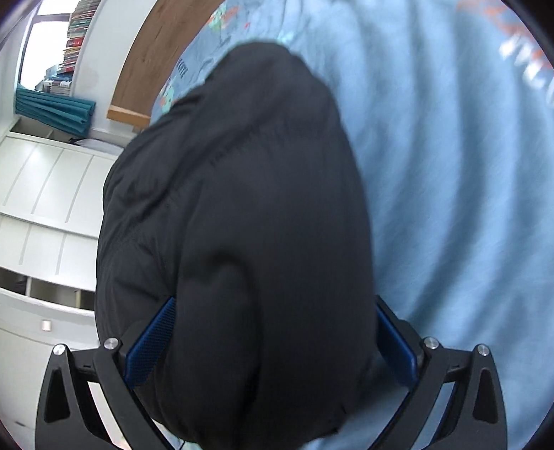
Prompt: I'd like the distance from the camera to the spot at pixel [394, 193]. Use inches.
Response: around 3.8 inches

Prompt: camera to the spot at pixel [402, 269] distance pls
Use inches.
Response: around 3.4 inches

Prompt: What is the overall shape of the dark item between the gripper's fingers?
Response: It is a rounded, elongated lump.

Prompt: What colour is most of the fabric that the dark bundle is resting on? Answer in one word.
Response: Blue

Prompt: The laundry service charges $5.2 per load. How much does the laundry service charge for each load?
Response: The laundry service charges $5.2 per load.

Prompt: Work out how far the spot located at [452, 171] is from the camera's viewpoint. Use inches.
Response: around 2.9 inches

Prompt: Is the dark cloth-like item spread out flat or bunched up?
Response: It is bunched up into a bundle.

